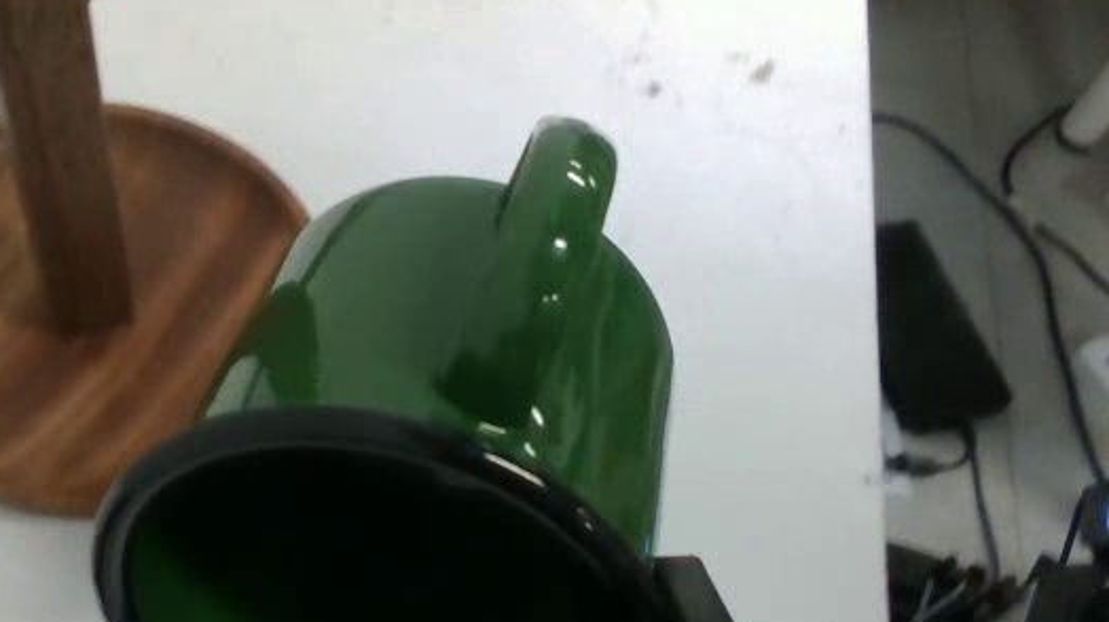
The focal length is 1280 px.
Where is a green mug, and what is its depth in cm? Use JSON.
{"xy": [405, 504], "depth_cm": 23.1}
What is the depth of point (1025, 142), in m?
1.300
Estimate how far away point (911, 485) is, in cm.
110.9
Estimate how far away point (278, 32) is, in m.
0.467
